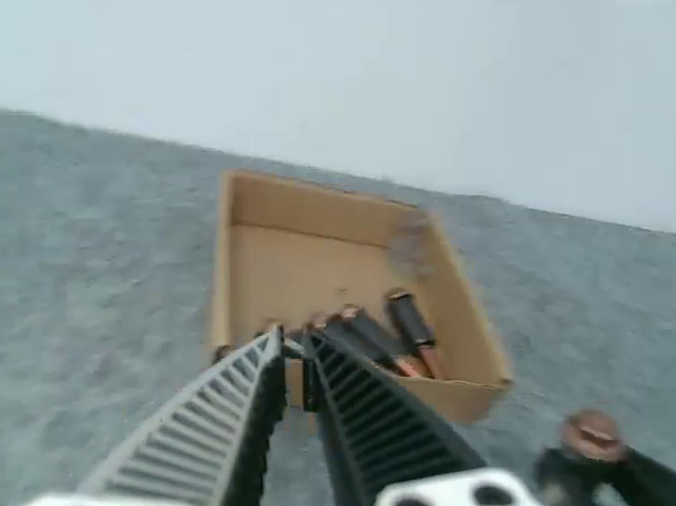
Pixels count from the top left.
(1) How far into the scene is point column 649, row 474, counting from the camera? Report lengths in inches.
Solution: 6.6 in
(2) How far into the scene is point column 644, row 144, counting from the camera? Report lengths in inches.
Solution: 20.3 in
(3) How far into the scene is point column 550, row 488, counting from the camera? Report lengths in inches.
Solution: 7.1 in
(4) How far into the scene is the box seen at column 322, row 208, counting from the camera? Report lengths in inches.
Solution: 13.5 in
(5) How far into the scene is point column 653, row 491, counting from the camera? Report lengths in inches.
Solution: 6.3 in
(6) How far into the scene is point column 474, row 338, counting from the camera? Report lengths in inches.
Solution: 11.2 in
